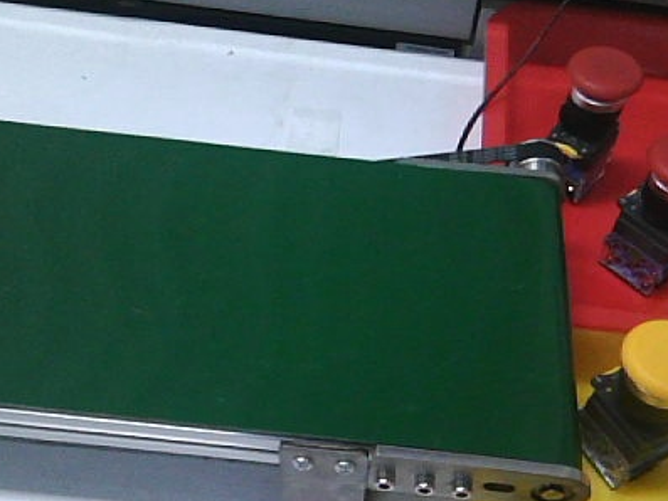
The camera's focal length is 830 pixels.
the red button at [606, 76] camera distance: 41.5 centimetres
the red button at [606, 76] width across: 3.6 centimetres
